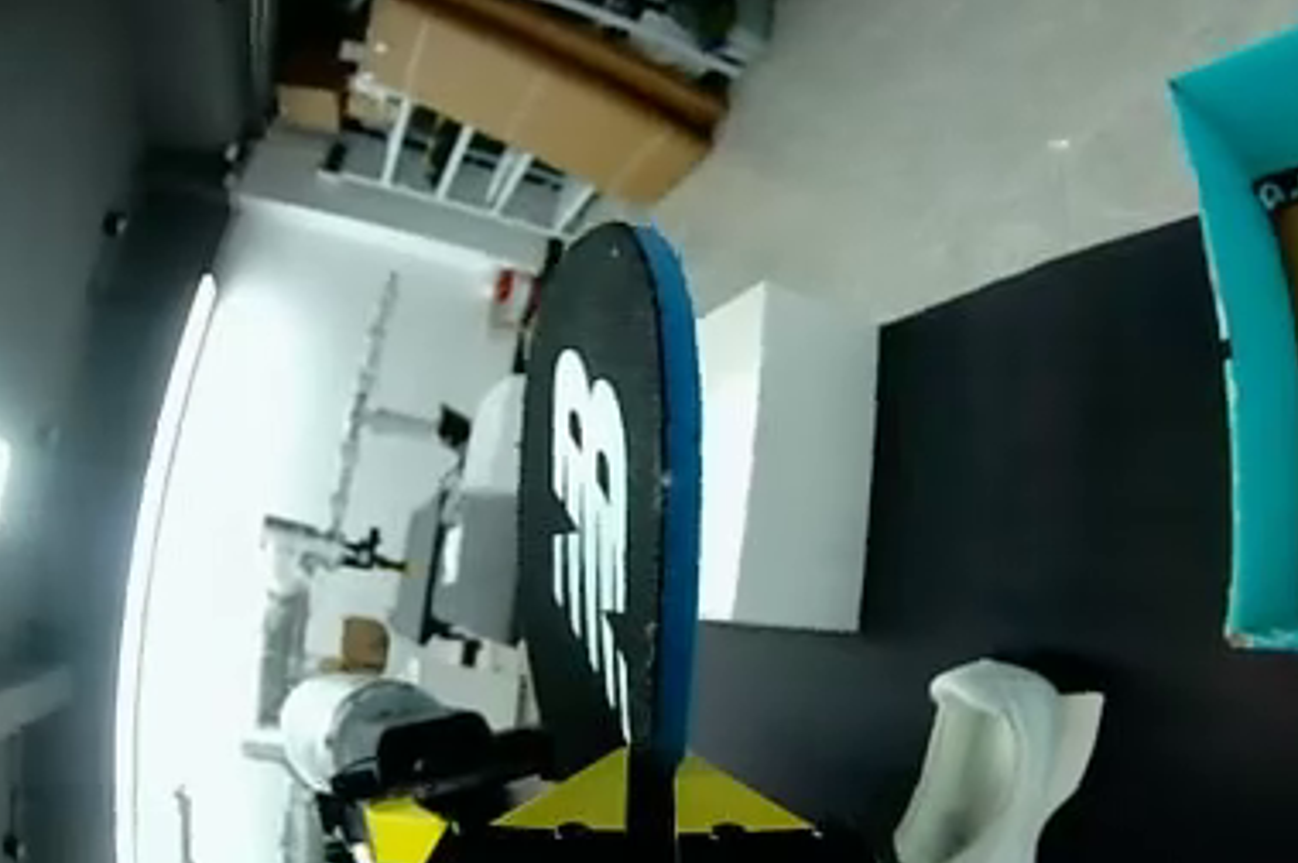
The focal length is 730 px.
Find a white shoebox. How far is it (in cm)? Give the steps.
Pixel: (792, 364)
Endpoints: (787, 292), (787, 624)
Apparent size = 624 - 292 = 332 px
Real size ≈ 29.8 cm
Distance from the camera = focal length · real size / apparent size = 730 · 29.8 / 332 = 65.5 cm
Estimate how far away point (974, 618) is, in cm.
52.5
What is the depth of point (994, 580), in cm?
51.4
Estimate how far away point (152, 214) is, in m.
4.007
